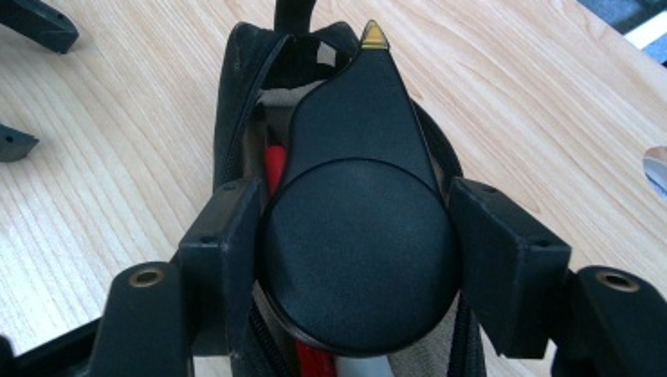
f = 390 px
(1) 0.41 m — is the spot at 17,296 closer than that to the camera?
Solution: Yes
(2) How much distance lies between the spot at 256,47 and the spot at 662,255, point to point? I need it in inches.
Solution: About 10 in, straight-line.
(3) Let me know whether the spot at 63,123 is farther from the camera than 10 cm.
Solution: Yes
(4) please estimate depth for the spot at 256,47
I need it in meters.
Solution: Estimated at 0.16 m.
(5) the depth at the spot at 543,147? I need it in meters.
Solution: 0.26 m, roughly.
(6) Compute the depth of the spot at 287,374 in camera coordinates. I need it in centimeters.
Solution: Its depth is about 10 cm.
